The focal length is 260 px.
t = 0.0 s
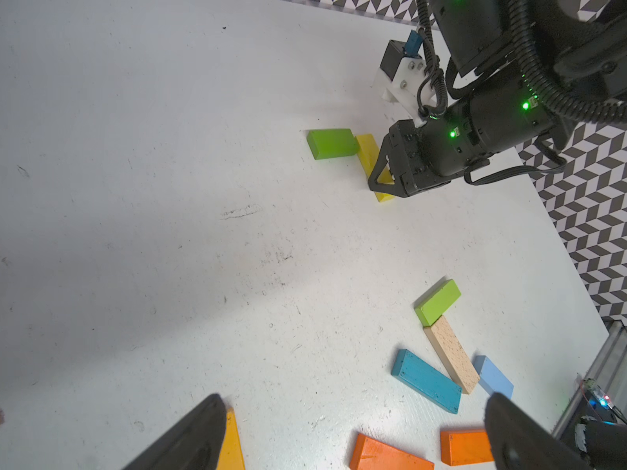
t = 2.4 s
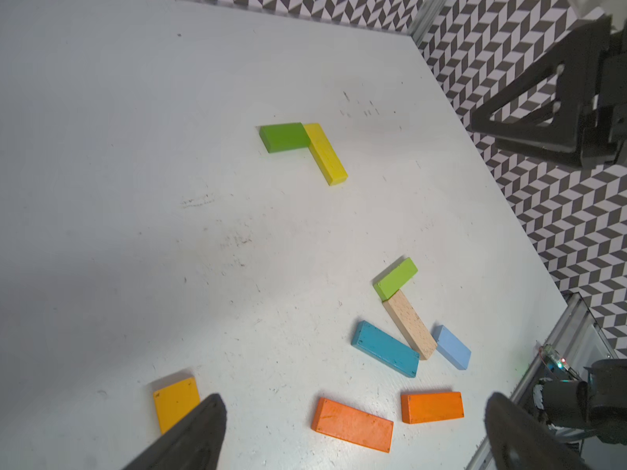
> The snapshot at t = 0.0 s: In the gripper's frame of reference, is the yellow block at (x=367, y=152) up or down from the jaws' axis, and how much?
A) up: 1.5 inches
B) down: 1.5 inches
A
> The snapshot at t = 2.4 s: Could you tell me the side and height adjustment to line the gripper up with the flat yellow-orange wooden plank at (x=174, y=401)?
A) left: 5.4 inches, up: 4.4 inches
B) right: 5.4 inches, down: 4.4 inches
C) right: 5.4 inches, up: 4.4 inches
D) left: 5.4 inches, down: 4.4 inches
D
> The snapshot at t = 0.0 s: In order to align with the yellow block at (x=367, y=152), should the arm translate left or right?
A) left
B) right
B
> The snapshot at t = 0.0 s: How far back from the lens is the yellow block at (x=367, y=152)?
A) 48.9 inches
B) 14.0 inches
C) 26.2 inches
B
